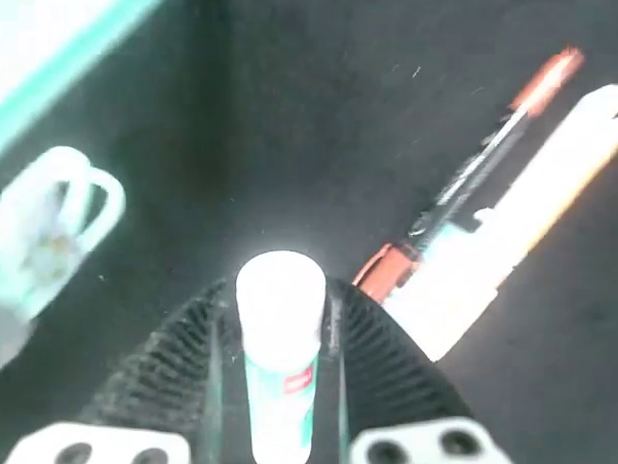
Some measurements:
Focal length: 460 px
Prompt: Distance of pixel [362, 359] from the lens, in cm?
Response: The depth is 10.0 cm.

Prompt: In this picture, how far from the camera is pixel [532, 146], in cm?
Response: I'd estimate 19.4 cm.

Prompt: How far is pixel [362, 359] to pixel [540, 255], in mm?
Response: Roughly 145 mm.

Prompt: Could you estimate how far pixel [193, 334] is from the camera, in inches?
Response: Depth: 4.2 in.

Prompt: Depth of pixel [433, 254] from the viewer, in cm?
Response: I'd estimate 20.8 cm.

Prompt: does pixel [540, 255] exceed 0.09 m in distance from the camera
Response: yes

